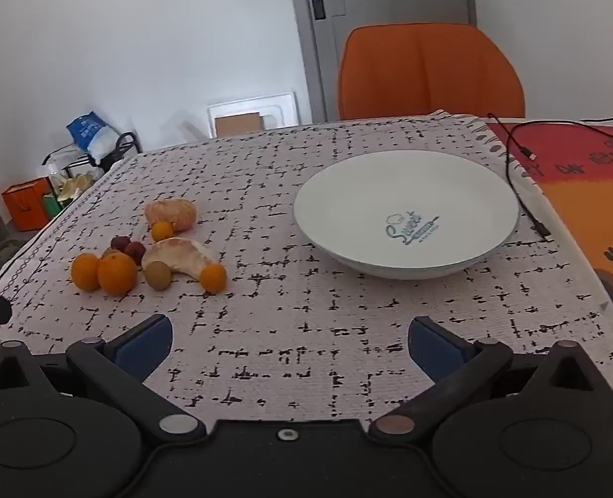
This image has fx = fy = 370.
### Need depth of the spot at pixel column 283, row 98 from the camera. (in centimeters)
It's 173.3 centimeters away.

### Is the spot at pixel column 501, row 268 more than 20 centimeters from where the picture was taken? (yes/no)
Yes.

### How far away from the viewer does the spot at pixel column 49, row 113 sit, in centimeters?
Around 181.2 centimeters.

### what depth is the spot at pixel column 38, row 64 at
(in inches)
Somewhere near 63.3 inches.

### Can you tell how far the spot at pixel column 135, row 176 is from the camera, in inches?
Estimated at 22.5 inches.

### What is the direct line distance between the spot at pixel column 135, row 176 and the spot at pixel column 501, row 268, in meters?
roughly 0.555 meters

